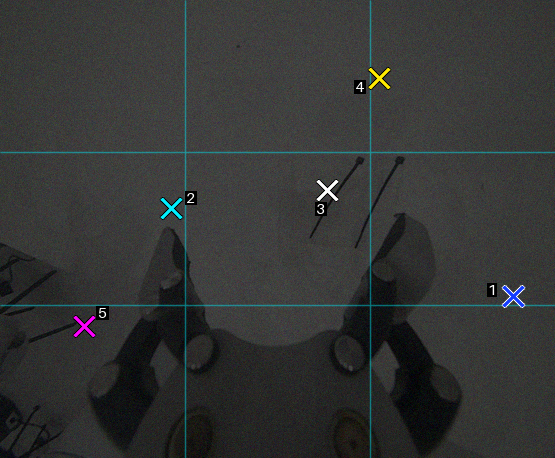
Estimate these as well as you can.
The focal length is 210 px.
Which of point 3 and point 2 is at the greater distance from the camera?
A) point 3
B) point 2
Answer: B) point 2
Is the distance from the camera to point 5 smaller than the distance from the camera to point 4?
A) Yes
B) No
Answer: B) No
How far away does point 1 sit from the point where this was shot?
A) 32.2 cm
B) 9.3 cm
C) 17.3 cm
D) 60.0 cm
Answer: C) 17.3 cm
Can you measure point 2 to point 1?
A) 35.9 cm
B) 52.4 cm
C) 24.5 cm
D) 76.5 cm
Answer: A) 35.9 cm
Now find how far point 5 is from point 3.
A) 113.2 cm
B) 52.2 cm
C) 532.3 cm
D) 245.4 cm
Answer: D) 245.4 cm
